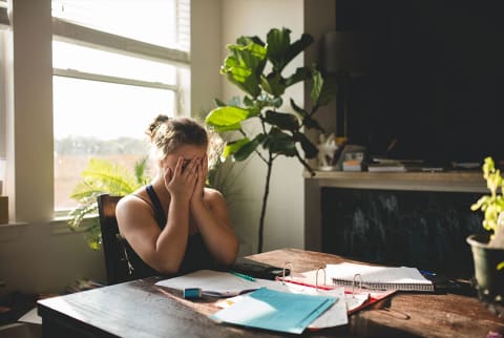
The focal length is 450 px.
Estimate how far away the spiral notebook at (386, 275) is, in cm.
128.9
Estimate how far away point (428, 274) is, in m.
1.394
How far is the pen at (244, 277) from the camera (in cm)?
132.2
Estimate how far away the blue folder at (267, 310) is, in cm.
101.1
